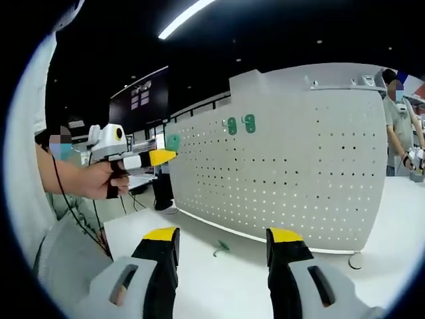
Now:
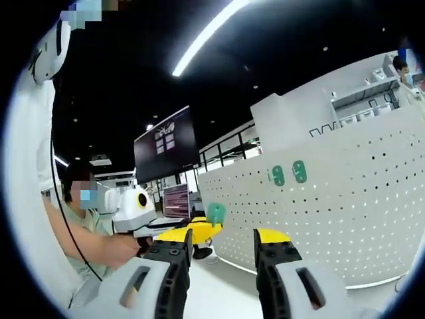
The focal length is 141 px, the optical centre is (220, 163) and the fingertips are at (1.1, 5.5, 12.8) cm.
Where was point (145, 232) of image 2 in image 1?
[117, 157]
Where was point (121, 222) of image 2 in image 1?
[99, 150]
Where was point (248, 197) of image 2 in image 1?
[205, 144]
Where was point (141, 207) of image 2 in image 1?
[117, 138]
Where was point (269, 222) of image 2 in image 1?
[221, 168]
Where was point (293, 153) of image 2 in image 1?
[247, 108]
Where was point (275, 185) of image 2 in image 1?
[229, 134]
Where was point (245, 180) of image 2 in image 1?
[205, 129]
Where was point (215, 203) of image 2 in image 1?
[173, 135]
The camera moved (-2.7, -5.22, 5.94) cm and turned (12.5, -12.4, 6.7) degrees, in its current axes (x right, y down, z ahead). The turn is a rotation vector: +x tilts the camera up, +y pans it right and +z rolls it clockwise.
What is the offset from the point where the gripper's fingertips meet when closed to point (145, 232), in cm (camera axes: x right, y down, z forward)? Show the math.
Same point in image 1: (117, 157)
Lens distortion: too large to triangulate
Estimated depth ≈ 17.3 cm
Right of the camera ≈ -11.5 cm
Down from the camera ≈ 10.6 cm
From the fingertips = (right, down, depth) − fingertips = (-11.5, 10.6, 17.3) − (1.1, 5.5, 12.8) = (-12.6, 5.1, 4.5) cm
Would the fingertips close on that exact spot? no
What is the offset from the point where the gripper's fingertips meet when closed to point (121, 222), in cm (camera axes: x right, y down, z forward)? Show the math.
Same point in image 1: (99, 150)
Lens distortion: too large to triangulate
Estimated depth ≈ 16.7 cm
Right of the camera ≈ -15.8 cm
Down from the camera ≈ 9.4 cm
From the fingertips = (right, down, depth) − fingertips = (-15.8, 9.4, 16.7) − (1.1, 5.5, 12.8) = (-16.9, 3.9, 3.9) cm
Would the fingertips close on that exact spot? no
